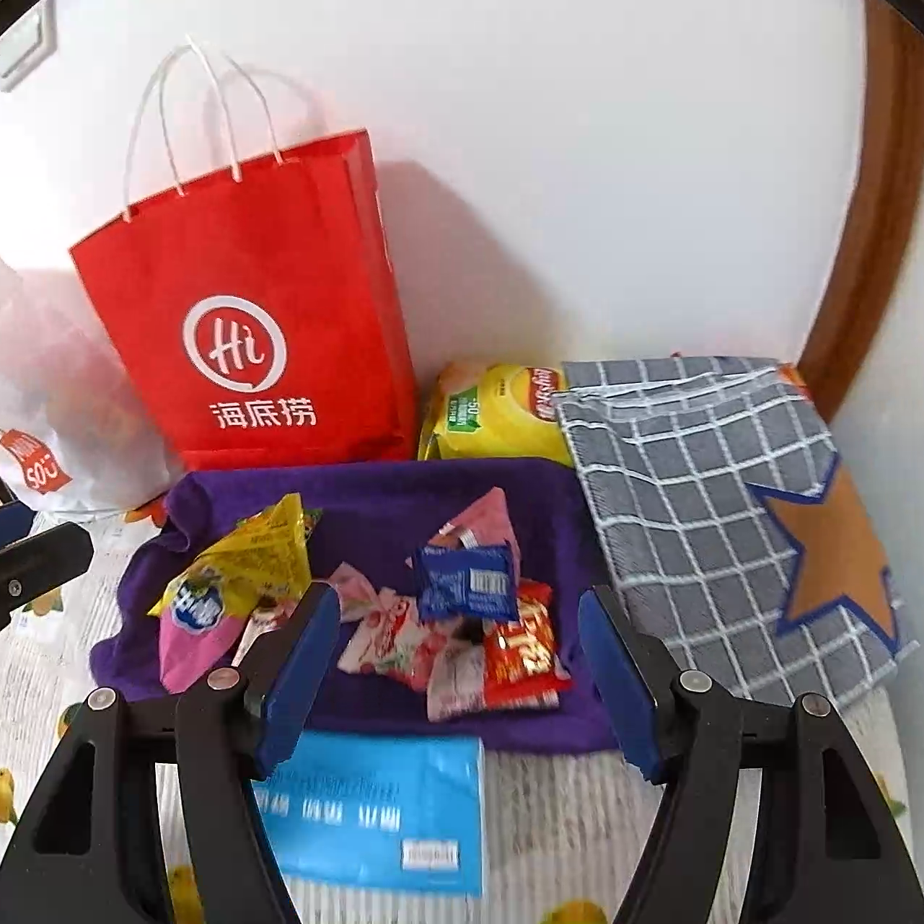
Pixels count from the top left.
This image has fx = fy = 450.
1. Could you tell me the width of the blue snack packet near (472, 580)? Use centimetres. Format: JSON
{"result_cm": 5.4}
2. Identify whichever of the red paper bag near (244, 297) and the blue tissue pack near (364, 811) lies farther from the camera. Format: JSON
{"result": "red paper bag"}
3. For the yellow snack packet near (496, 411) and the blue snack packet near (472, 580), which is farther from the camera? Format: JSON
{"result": "yellow snack packet"}
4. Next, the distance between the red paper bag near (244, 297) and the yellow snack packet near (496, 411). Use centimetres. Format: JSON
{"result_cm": 22.0}
